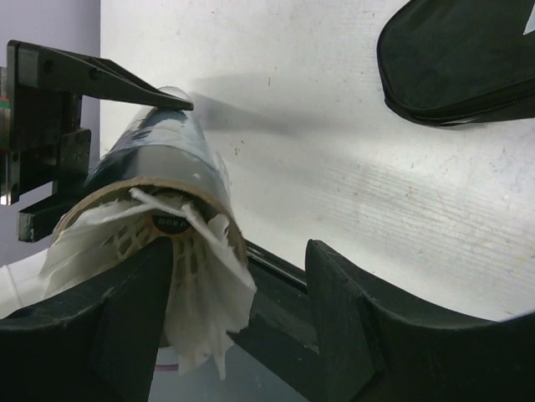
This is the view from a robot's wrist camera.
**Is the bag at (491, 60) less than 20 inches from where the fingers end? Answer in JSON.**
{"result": true}

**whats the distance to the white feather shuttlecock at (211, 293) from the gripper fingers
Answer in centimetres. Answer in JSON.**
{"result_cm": 2.2}

